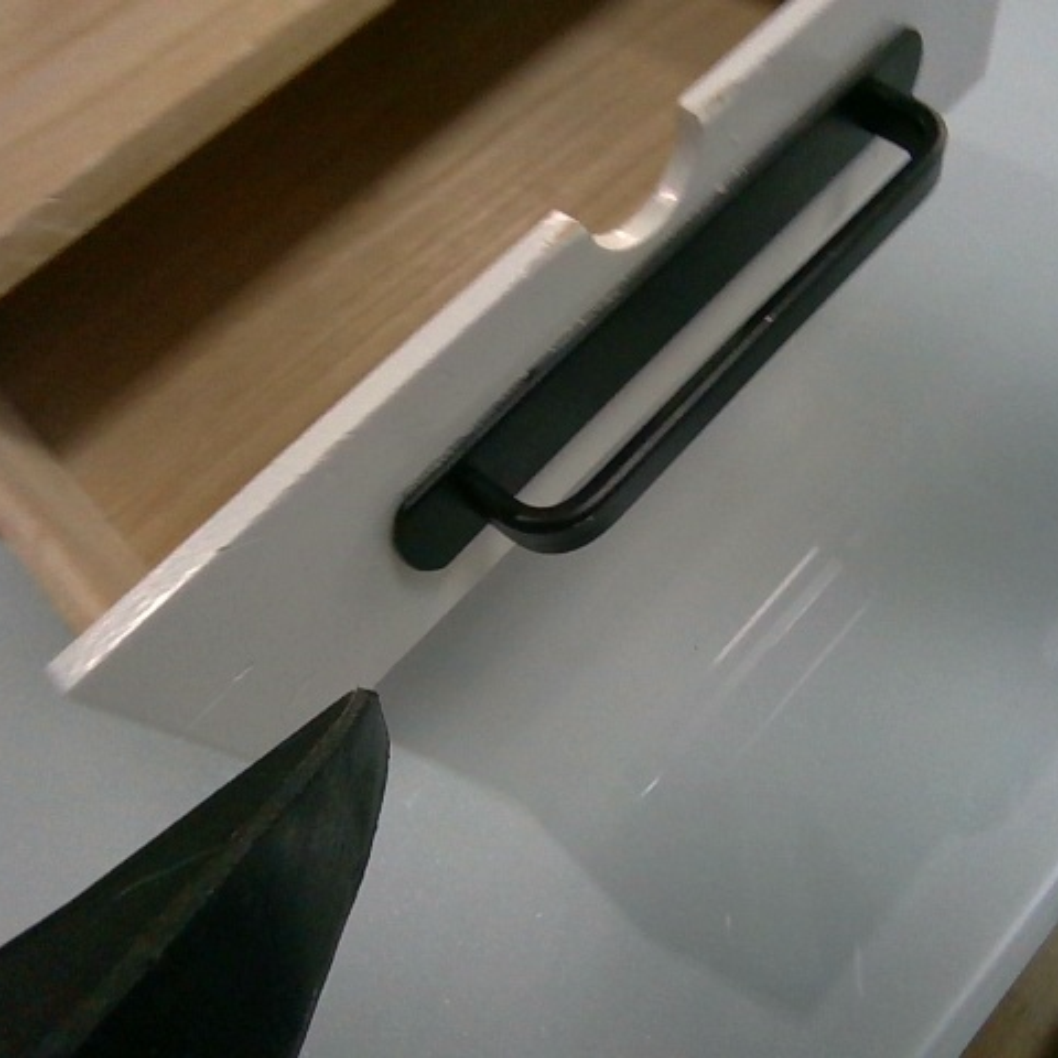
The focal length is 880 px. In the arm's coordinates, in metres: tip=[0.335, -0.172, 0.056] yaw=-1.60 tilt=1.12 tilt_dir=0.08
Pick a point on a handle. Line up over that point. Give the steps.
Handle: at (470, 497)
Spot straight below the gripper: (799, 985)
Error right in the image ~ -0.063 m
Error up in the image ~ 0.083 m
Image right, in the arm's axes = (cos(yaw), sin(yaw)) = (cos(-1.60), sin(-1.60)) = (-0.029, -1.000)
Image up, in the arm's axes = (-sin(yaw), cos(yaw)) = (1.000, -0.029)
Move = error right * image right + error up * image up = -0.063 * (-0.029, -1.000) + 0.083 * (1.000, -0.029) = (0.085, 0.061) m
Target = tip + move = (0.335, -0.172) + (0.085, 0.061) = (0.420, -0.111) m
Length of the move = sqrt(0.085**2 + 0.061**2) = 0.105 m
Already lined up (within 0.02 m)? 0.105 >= 0.02, so no
